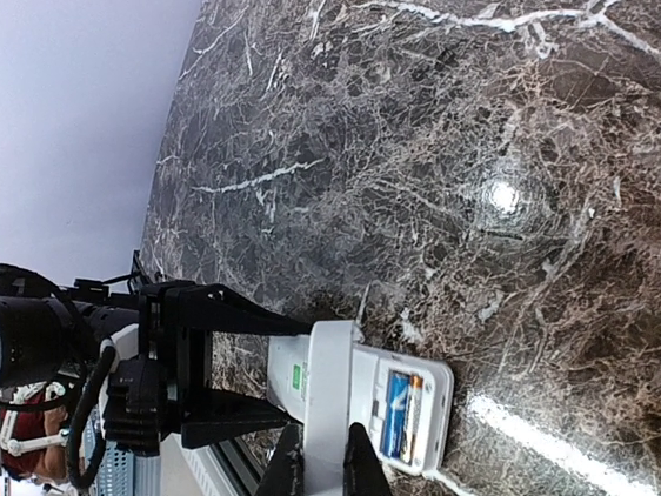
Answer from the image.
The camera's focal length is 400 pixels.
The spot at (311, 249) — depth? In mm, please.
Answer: ~269 mm
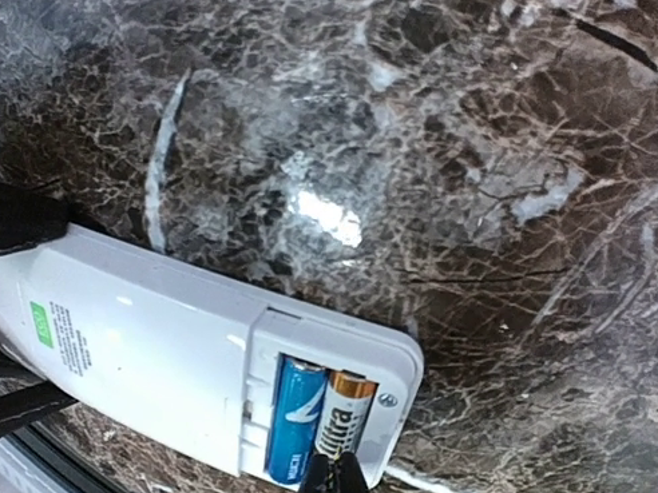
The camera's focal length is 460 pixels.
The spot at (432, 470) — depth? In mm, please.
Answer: ~114 mm
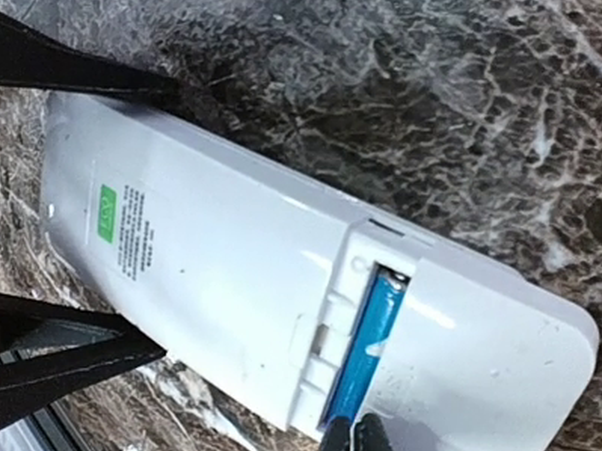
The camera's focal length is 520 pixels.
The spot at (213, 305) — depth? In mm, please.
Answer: ~114 mm
